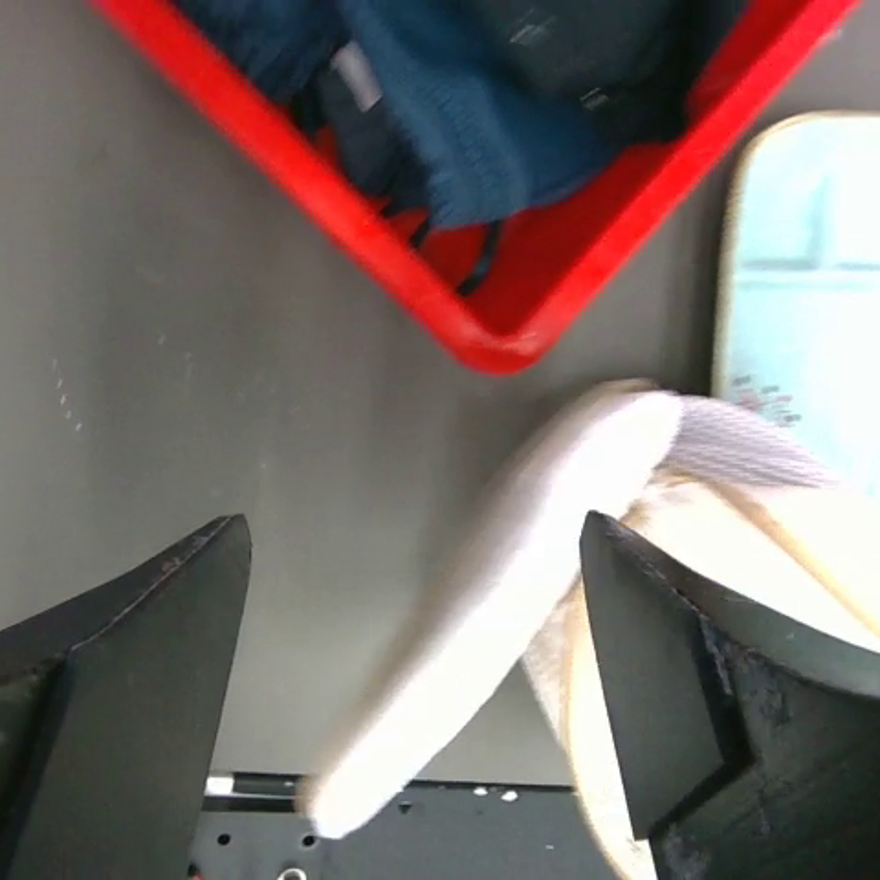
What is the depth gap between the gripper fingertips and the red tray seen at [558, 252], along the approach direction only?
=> approximately 14.3 centimetres
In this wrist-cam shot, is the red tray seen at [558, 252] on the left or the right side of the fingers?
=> right
